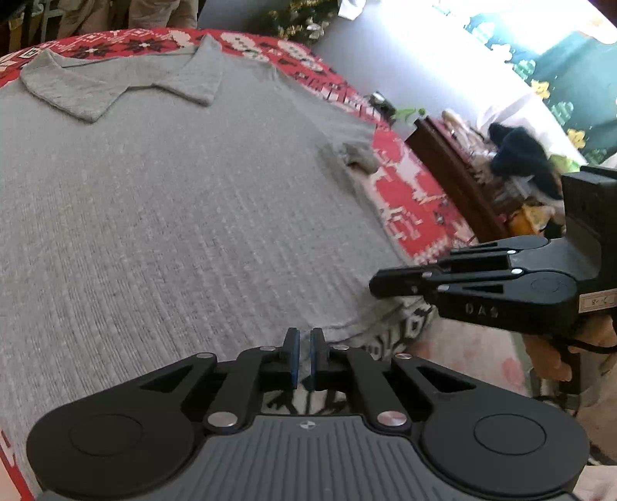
Query: Which one's nearer, point 123,121 or point 367,145? Reply in plain English.
Result: Going with point 123,121.
Query: Which one's nearer, point 189,214 or point 358,37? Reply in plain English.
Result: Going with point 189,214.
Query: Which one's nearer, point 227,390 or point 509,185? Reply in plain English.
Result: Going with point 227,390.
Query: Less than 0.44 m between the lens and point 403,138?
Result: no
Query: Length of the straight line joining point 509,185 and point 123,121? Reply in plain English.
Result: ~0.818 m
